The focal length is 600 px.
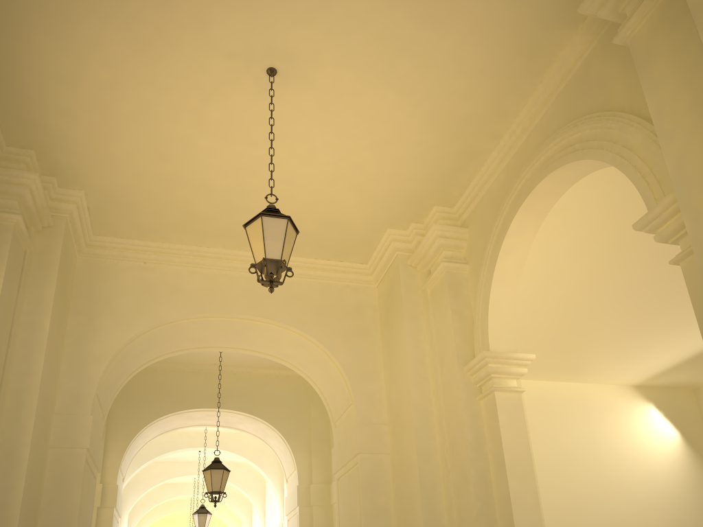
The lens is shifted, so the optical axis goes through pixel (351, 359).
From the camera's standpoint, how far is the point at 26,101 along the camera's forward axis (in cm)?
627

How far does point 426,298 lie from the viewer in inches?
333

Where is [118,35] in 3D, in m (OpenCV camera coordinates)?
(-2.18, -3.03, 5.62)

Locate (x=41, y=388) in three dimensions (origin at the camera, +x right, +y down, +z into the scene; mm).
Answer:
(-3534, 327, 6855)

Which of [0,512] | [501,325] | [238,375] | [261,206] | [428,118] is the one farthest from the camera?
[238,375]

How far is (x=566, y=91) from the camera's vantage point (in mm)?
6127

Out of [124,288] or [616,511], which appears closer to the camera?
[124,288]

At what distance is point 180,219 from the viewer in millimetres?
8265

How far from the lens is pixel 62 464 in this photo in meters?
7.44

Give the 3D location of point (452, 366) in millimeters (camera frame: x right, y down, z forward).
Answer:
(1274, 85, 7613)

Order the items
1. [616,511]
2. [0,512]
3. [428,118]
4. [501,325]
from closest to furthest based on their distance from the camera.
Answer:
[0,512], [428,118], [501,325], [616,511]

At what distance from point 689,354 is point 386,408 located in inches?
363

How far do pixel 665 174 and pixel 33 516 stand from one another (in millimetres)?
7199

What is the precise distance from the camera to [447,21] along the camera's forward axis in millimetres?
5656

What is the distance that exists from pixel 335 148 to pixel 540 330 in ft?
23.1

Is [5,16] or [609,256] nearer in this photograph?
[5,16]

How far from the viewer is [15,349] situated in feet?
22.4

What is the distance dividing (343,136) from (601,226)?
4476mm

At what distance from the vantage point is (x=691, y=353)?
14.2 m

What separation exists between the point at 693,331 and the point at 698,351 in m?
1.39

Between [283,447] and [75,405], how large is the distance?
6163 millimetres

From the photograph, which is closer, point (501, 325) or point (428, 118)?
point (428, 118)

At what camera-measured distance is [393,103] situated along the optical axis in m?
6.54
